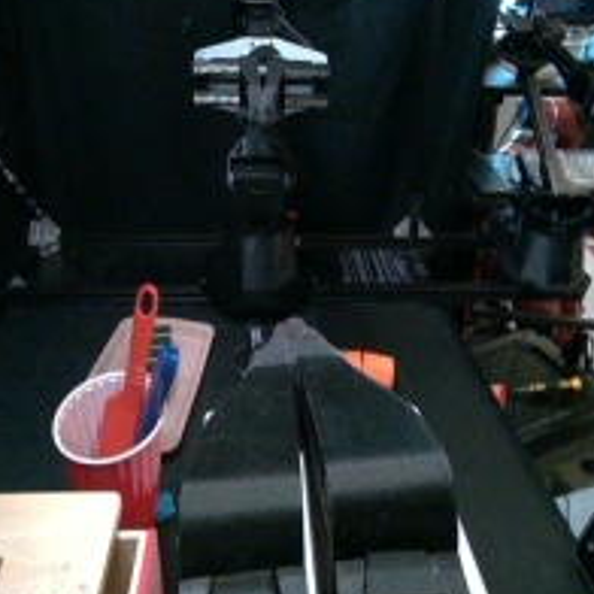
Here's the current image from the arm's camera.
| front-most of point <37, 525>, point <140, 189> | point <37, 525> |
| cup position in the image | <113, 477> |
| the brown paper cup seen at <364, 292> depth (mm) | No brown paper cup visible. |
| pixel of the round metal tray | Not in the image. |
